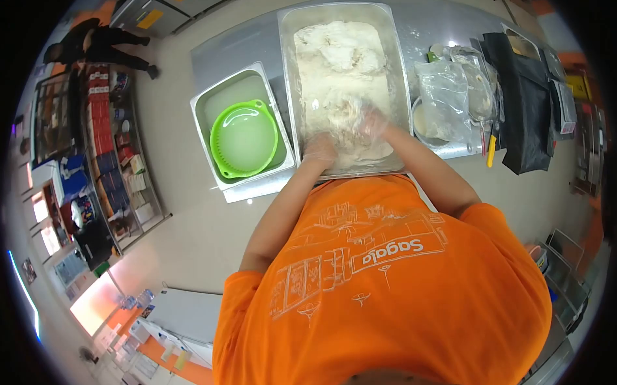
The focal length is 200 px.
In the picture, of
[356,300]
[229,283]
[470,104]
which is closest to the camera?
[356,300]

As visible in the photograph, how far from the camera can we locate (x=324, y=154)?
0.491 meters

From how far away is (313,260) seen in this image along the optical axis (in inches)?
10.35

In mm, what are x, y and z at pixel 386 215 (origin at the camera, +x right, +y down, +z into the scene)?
(119, 35, 288)

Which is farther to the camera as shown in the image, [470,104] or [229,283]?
[470,104]

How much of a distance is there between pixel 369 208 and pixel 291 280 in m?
0.175

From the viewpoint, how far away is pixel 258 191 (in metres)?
0.737

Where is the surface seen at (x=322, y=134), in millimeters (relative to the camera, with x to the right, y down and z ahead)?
(38, -161, 533)

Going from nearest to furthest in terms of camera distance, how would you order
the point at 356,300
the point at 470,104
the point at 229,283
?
the point at 356,300
the point at 229,283
the point at 470,104

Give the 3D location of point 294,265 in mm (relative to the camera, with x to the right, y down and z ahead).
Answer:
(-21, 103, 269)

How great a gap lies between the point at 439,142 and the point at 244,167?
678 millimetres

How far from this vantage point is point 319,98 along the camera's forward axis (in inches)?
23.68

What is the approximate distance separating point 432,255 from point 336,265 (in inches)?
4.76

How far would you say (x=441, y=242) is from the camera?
192mm

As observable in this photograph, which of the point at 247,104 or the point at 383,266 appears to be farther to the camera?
the point at 247,104

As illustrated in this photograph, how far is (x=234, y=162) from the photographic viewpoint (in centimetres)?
62.0

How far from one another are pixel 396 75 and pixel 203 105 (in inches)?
23.36

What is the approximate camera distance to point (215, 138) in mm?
578

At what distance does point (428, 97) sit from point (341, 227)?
0.497 m

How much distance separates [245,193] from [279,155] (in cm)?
27.0

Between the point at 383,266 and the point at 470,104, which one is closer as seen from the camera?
the point at 383,266

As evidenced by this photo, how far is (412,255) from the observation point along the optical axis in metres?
0.194

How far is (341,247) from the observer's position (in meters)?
0.269
